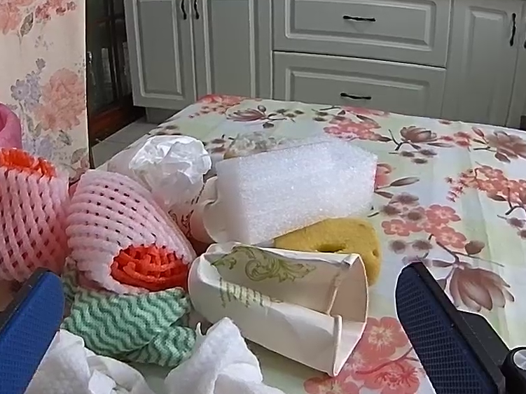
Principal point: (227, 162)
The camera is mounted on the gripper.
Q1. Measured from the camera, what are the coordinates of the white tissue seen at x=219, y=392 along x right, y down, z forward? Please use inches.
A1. (-0.2, 3.9, 6.3)

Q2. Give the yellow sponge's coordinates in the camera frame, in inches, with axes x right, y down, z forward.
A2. (2.8, 2.0, 10.5)

